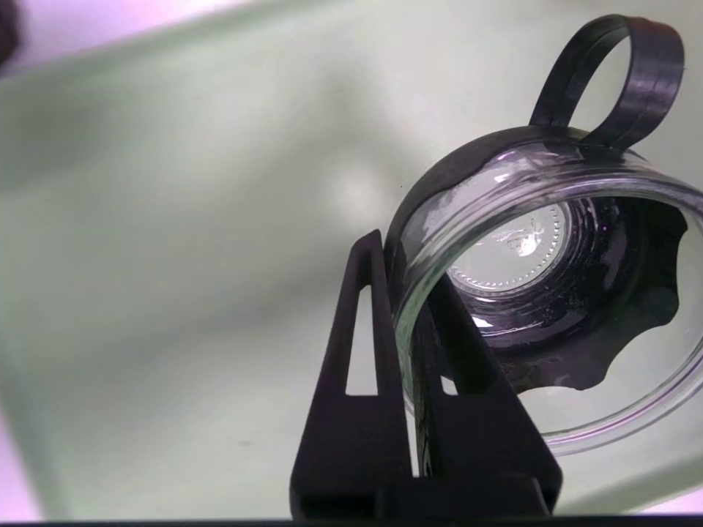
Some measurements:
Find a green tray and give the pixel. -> (143, 257)
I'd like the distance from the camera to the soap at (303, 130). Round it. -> I can't spot any soap.
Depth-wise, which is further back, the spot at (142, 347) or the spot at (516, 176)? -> The spot at (142, 347)
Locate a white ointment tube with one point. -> This photo doesn't show any white ointment tube.
